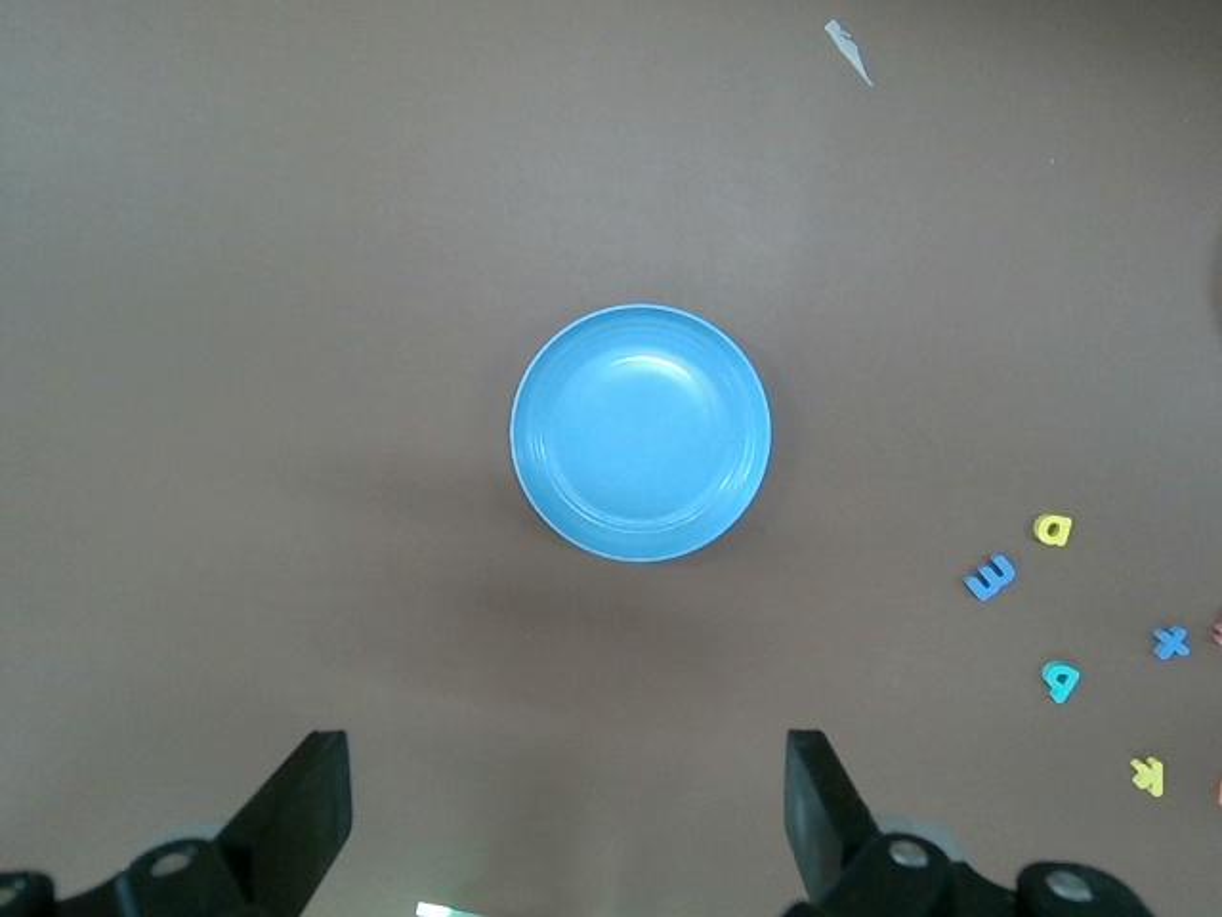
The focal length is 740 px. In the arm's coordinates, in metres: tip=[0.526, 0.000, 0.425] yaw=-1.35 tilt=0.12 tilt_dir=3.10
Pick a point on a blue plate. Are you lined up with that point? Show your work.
Blue plate: at (640, 432)
Going straight down, the gripper lands at: (620, 435)
Gap right in the picture ≈ 0.016 m
Gap up in the picture ≈ 0.002 m
Picture right, in the arm's axes = (cos(yaw), sin(yaw)) = (cos(-1.35), sin(-1.35)) = (0.219, -0.976)
Picture up, in the arm's axes = (-sin(yaw), cos(yaw)) = (0.976, 0.219)
Move = gap right * picture right + gap up * picture up = 0.016 * (0.219, -0.976) + 0.002 * (0.976, 0.219) = (0.005, -0.015) m
New position = tip + move = (0.526, 0.000) + (0.005, -0.015) = (0.531, -0.015) m
Distance to move = sqrt(0.005^2 + (-0.015)^2) = 0.016 m
Lined up (within 0.02 m)? 0.016 < 0.02, so yes
